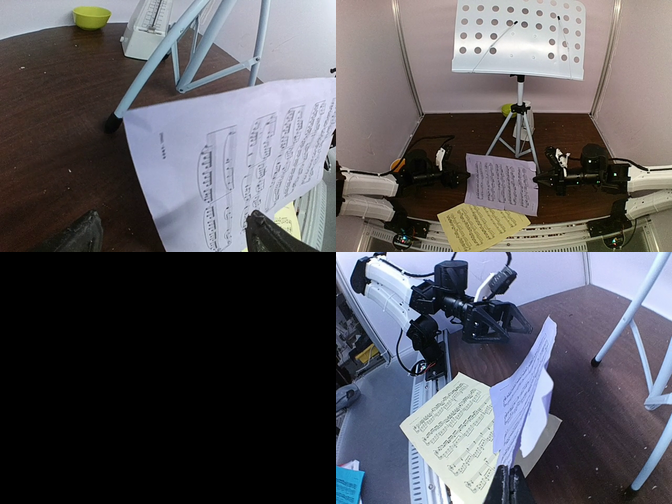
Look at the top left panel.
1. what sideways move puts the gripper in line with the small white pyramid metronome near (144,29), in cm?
6.6 centimetres to the left to line up with the small white pyramid metronome near (144,29).
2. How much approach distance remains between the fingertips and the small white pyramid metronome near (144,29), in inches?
13.4 inches or so.
